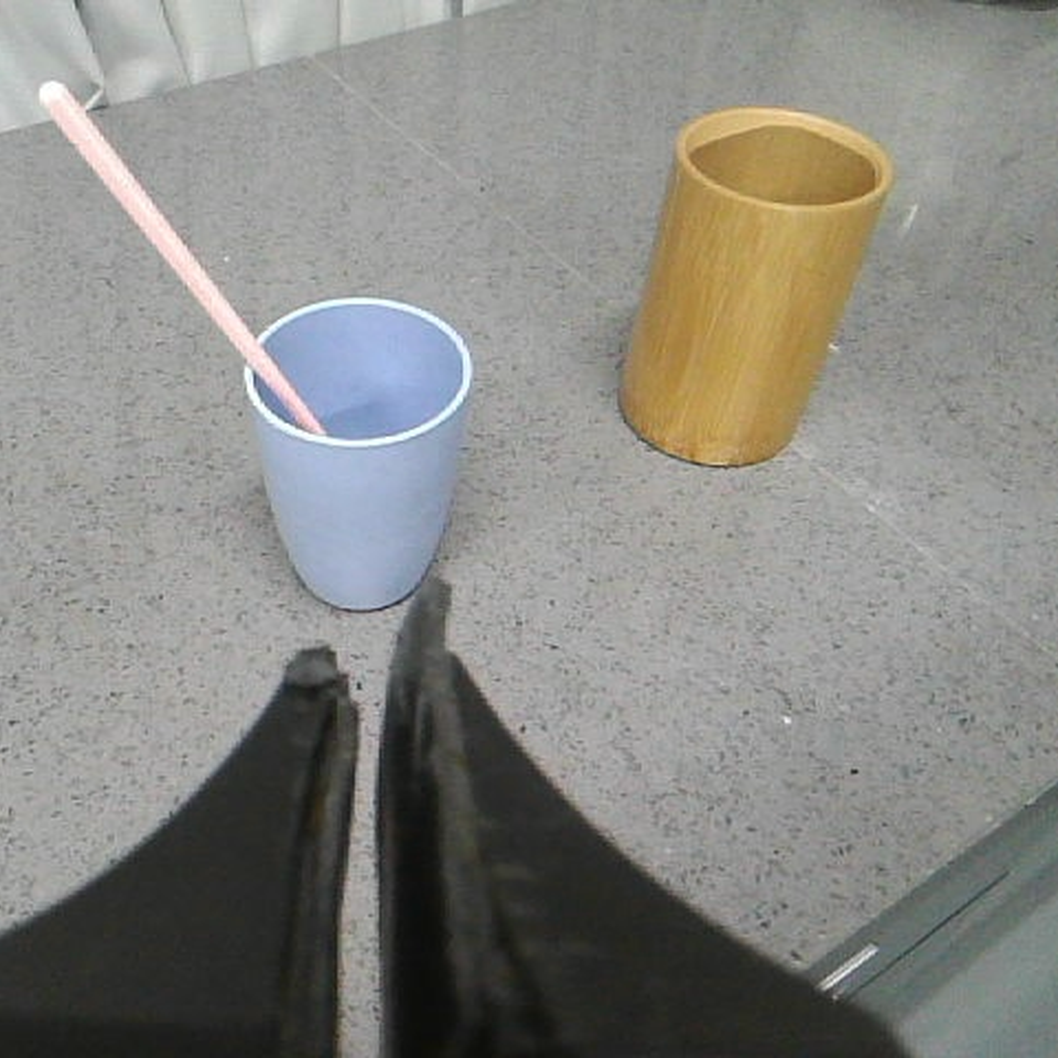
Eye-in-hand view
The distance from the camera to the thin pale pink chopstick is 273 mm.
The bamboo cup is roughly 77 mm across.
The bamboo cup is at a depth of 453 mm.
